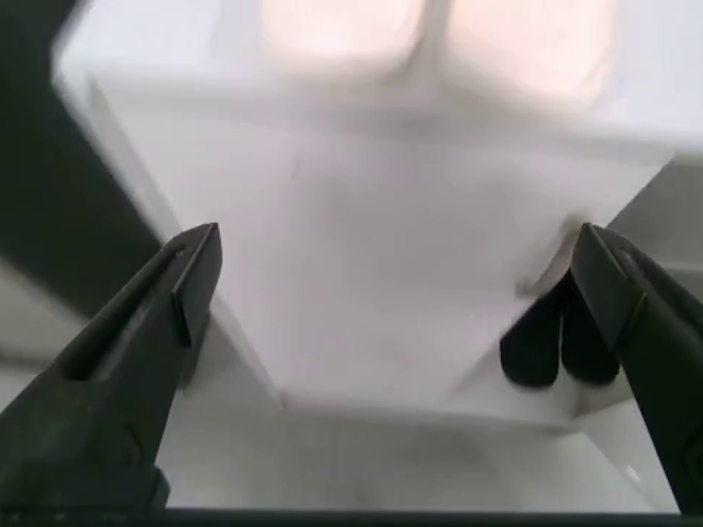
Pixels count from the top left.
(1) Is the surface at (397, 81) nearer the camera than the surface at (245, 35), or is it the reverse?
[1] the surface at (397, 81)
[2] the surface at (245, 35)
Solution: [1]
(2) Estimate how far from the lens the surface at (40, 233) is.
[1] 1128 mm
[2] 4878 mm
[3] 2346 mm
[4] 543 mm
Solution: [4]
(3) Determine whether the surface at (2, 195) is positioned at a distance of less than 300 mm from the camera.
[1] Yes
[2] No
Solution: [2]
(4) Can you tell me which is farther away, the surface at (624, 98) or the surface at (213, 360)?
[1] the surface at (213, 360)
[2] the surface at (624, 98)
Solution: [1]
